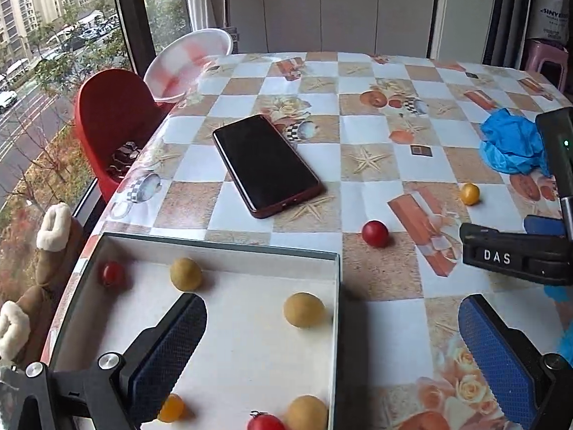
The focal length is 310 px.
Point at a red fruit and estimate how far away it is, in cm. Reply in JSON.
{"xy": [375, 233], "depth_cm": 25.4}
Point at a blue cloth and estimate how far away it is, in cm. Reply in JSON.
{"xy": [508, 148], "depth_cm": 33.0}
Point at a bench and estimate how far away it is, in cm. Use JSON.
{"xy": [379, 145], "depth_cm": 36.0}
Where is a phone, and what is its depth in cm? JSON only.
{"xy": [266, 164], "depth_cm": 32.2}
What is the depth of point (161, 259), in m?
0.235
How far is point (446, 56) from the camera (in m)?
1.380
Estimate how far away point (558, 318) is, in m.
0.205
